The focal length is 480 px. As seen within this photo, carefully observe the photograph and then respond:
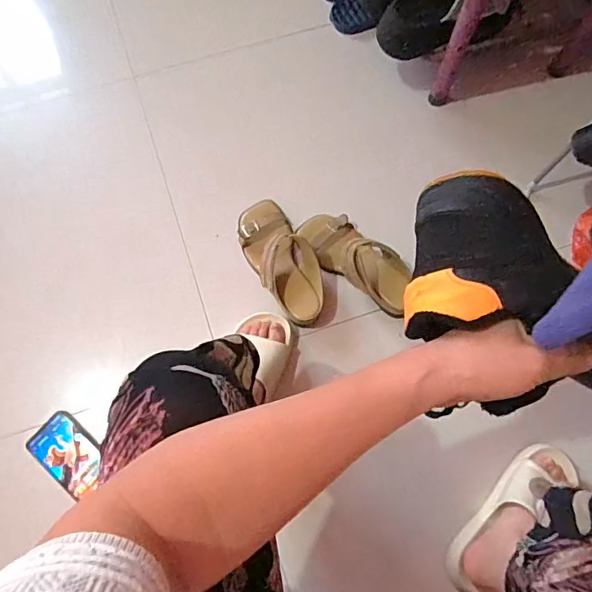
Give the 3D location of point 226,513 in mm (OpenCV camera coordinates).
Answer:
(-38, 117, 261)

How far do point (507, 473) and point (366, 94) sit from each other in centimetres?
76.0

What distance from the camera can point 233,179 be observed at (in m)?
0.968

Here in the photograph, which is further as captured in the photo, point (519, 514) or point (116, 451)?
point (519, 514)

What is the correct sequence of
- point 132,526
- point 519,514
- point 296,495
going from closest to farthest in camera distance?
1. point 132,526
2. point 296,495
3. point 519,514

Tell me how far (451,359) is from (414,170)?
0.755 meters

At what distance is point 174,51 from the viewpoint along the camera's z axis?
1.010 m

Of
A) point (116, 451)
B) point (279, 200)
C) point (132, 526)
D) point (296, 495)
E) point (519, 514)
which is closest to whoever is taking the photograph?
point (132, 526)

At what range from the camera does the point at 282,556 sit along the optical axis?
2.378ft

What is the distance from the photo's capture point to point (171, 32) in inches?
39.75

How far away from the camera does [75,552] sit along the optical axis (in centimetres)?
21.2

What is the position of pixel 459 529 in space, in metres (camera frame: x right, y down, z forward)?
(0.261, 0.372, 0.773)

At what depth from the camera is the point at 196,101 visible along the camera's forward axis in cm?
100.3

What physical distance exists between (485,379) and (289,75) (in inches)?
35.90

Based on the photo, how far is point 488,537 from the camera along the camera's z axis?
70.9cm

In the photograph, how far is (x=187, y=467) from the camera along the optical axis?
262mm

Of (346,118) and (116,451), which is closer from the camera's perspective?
(116,451)

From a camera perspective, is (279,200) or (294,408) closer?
(294,408)

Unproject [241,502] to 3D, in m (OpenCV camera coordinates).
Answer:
(-0.030, 0.113, 0.264)

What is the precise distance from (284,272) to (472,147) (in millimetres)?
484

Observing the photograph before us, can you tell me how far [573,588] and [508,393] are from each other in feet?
0.587

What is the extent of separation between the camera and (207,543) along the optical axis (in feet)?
0.842

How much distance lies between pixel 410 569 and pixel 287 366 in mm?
366
